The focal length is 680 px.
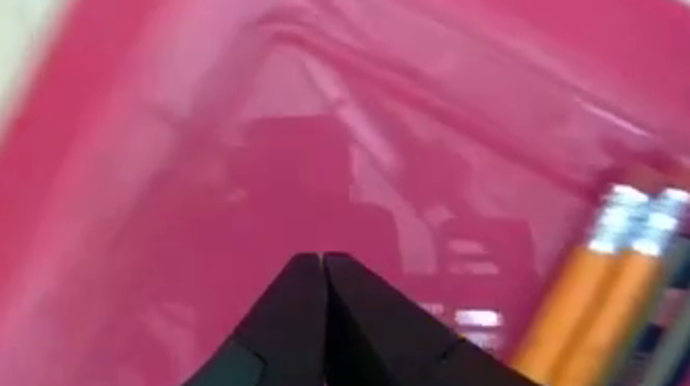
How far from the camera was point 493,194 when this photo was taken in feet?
0.471

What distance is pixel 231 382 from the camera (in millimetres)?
64

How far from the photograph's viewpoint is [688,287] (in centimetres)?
13.8

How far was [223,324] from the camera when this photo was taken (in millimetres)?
143

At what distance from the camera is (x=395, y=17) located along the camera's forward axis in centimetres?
14.2

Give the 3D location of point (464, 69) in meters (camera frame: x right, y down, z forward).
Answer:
(0.024, -0.026, 0.142)

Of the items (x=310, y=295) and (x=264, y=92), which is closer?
(x=310, y=295)

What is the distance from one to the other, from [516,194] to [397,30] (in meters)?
0.042

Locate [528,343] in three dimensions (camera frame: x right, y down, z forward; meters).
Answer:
(0.036, 0.030, 0.141)

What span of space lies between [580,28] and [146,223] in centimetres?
9.9

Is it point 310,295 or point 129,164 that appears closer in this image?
point 310,295

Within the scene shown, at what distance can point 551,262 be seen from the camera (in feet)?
0.473

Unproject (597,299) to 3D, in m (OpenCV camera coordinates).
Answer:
(0.048, 0.020, 0.138)

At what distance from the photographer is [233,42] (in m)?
0.143

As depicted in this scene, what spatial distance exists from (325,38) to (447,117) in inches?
1.20

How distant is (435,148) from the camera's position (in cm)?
14.3

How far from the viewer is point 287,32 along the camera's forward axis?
0.467ft

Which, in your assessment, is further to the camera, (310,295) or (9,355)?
(9,355)

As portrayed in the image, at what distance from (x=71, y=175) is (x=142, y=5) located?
0.041 m

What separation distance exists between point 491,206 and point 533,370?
3.3cm
